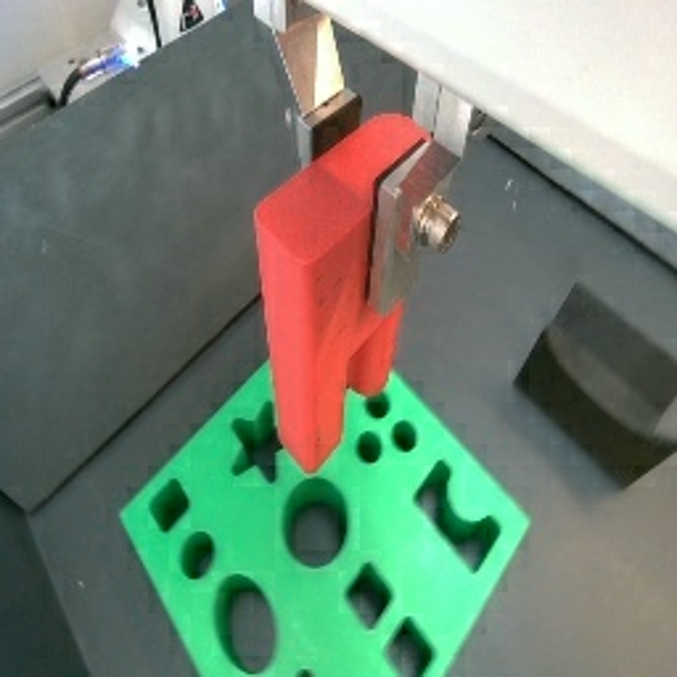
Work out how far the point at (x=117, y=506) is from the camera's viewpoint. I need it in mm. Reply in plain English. Depth: 380 millimetres.
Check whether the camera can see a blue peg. no
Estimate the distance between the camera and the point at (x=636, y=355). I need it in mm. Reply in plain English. I'd say 404 millimetres.
